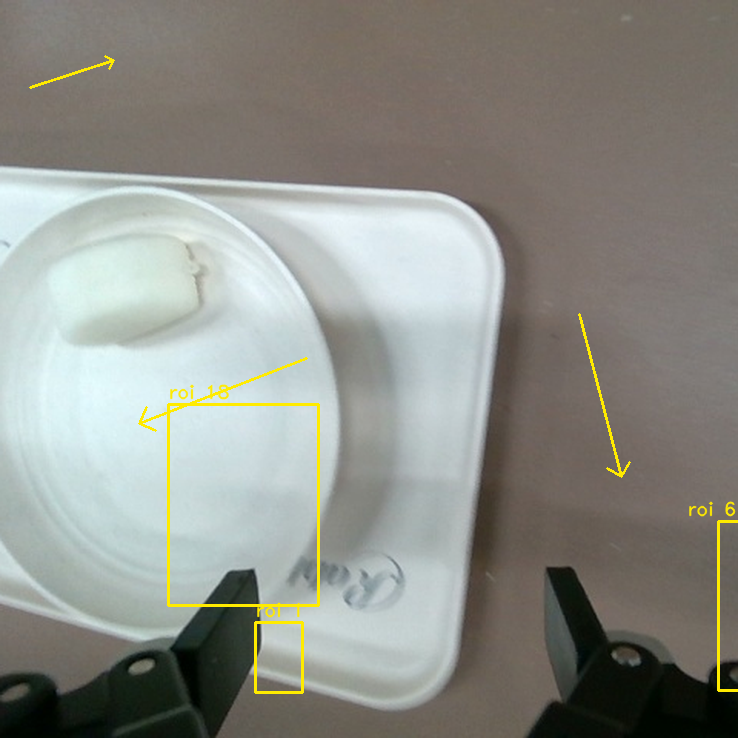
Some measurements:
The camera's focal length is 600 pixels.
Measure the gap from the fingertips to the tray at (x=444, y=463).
9.3 cm
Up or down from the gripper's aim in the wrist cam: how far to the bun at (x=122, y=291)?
up by 8.3 cm
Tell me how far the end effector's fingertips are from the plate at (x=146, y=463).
18.2 cm
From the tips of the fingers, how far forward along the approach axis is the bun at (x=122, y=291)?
9.4 cm
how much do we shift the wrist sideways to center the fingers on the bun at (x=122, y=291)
left by 12.1 cm
